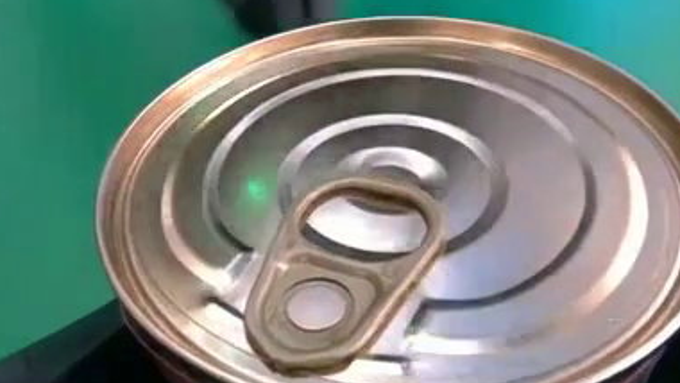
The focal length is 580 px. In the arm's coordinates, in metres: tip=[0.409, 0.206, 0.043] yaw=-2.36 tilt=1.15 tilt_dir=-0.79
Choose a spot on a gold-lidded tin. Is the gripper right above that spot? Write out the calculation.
Gold-lidded tin: at (410, 235)
Where the gripper would land: (399, 297)
Error right in the picture ≈ -0.001 m
Error up in the picture ≈ -0.009 m, ignoring height (the point only appears above the landing spot because of the viewpoint)
Picture right, in the arm's axes = (cos(yaw), sin(yaw)) = (cos(-2.36), sin(-2.36)) = (-0.710, -0.704)
Picture up, in the arm's axes = (-sin(yaw), cos(yaw)) = (0.704, -0.710)
Move = error right × picture right + error up × picture up = -0.001 × (-0.710, -0.704) + (-0.009) × (0.704, -0.710) = (-0.006, 0.007) m
Goal = tip + move = (0.409, 0.206) + (-0.006, 0.007) = (0.403, 0.213) m
Distance to move = √((-0.006)² + 0.007²) = 0.009 m
Lined up (within 0.02 m)? 0.009 < 0.02, so yes
